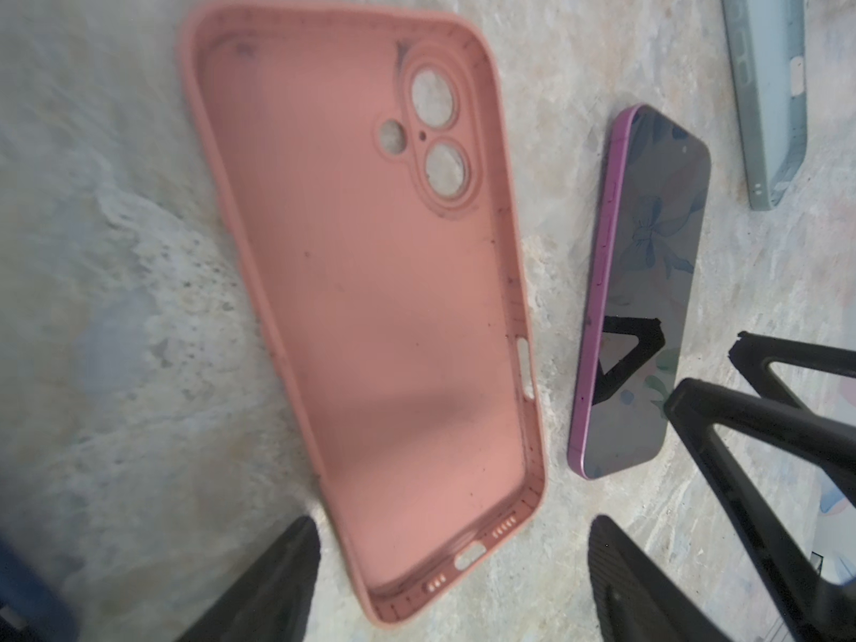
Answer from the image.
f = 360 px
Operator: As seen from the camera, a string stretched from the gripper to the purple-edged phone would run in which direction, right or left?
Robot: right
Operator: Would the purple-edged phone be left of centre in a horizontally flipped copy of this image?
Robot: yes
